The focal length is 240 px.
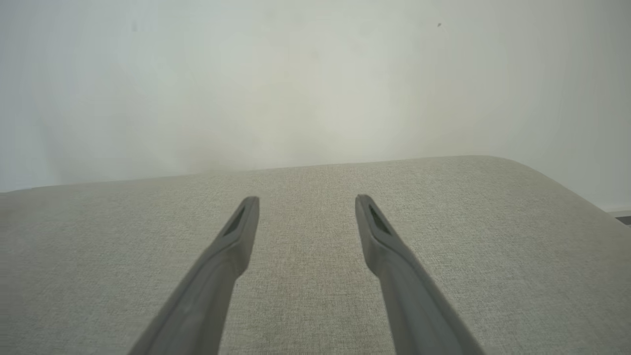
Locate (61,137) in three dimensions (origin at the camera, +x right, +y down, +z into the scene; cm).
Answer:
(-59.2, -13.6, 52.8)

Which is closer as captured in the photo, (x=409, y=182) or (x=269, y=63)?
(x=409, y=182)

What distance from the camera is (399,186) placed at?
0.322m

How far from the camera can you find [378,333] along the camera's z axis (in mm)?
164

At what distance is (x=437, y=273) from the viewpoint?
0.201 meters

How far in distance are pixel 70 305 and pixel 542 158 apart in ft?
2.705

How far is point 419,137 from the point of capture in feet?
1.720

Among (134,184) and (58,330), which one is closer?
(58,330)

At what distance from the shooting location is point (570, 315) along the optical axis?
164 millimetres

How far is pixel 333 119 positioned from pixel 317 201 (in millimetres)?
271

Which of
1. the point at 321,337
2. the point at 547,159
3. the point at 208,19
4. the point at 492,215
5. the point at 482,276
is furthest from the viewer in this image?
the point at 547,159

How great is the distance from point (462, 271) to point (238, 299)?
187 millimetres

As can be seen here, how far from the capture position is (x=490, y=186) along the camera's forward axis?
31.5 cm

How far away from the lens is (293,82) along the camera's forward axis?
0.475 meters

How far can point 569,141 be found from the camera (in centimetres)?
51.6

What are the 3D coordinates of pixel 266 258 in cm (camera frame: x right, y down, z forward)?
(-4.7, 5.8, 22.4)

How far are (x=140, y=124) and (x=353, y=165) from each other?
1.553ft
